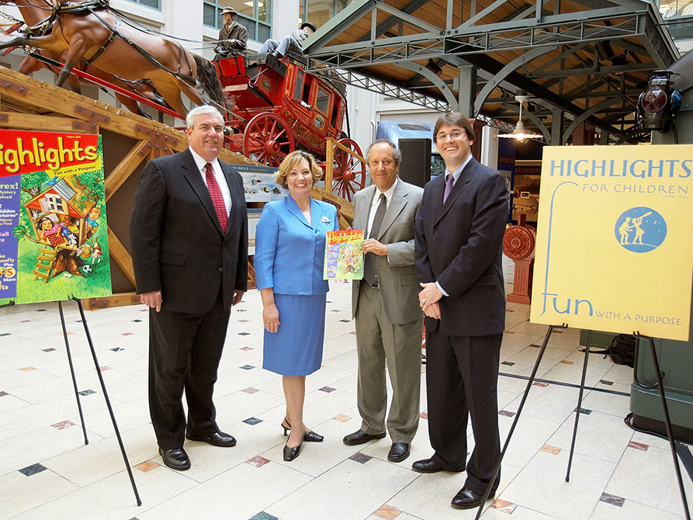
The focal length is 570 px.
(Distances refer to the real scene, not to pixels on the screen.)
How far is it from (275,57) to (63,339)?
21.2ft

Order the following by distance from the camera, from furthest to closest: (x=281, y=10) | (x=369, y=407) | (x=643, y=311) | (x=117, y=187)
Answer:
(x=281, y=10) → (x=117, y=187) → (x=369, y=407) → (x=643, y=311)

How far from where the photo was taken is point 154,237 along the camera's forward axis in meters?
2.89

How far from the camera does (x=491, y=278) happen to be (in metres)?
2.71

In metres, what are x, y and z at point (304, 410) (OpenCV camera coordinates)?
(-0.30, 1.07, 4.06)

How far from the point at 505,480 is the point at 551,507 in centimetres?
31

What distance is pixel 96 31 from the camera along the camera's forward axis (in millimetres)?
7675

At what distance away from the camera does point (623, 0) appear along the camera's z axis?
526 cm

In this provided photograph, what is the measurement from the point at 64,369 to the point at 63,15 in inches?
195

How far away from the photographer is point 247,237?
132 inches

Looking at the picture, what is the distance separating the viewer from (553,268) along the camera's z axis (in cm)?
253

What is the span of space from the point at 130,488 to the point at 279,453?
843 mm

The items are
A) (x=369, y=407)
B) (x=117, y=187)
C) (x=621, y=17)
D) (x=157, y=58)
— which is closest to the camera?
(x=369, y=407)

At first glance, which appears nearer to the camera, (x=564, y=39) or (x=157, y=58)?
(x=564, y=39)

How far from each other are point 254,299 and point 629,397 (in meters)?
5.39

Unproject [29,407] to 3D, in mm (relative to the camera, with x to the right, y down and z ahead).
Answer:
(-2201, 1028, 3934)

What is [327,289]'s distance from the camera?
341 cm

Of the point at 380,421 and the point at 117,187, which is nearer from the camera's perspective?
the point at 380,421

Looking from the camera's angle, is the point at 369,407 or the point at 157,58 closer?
the point at 369,407

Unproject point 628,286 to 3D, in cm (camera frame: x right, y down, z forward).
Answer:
(117, 11, 241)

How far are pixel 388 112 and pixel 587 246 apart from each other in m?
19.0

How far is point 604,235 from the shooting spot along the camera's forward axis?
2.45m

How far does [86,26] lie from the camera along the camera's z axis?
7.53 meters
